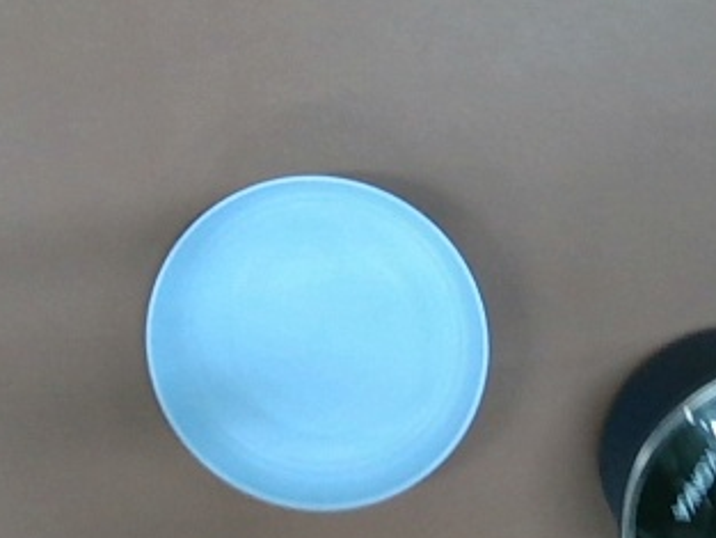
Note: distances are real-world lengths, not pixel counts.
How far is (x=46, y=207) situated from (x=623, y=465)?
0.354 m

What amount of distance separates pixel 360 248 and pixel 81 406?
0.199 metres

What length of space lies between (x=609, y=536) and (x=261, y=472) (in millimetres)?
213

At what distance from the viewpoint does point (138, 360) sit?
0.530 metres

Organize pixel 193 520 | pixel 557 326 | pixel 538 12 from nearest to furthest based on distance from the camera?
1. pixel 538 12
2. pixel 557 326
3. pixel 193 520

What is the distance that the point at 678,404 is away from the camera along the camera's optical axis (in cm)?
44.4

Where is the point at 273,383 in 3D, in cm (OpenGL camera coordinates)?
(-5.1, -6.9, -52.8)

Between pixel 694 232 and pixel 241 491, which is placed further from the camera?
pixel 241 491

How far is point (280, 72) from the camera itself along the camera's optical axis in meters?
0.493

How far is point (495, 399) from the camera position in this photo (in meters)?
0.520

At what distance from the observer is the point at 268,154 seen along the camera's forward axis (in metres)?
0.503

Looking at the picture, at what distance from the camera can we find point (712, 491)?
432mm

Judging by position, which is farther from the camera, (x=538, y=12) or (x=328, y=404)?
(x=328, y=404)

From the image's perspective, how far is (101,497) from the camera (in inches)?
21.56

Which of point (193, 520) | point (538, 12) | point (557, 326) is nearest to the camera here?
point (538, 12)

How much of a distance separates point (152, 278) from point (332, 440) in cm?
14.5

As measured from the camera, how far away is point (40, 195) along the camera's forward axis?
0.514 meters

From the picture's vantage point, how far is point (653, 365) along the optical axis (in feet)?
1.647

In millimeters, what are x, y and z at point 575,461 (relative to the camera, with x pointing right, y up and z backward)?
(128, -114, -524)

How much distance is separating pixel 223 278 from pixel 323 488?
140 mm

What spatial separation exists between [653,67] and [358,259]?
189 mm

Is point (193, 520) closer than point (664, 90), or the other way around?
point (664, 90)

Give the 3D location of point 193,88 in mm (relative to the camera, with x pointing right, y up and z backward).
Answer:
(-92, 101, -497)
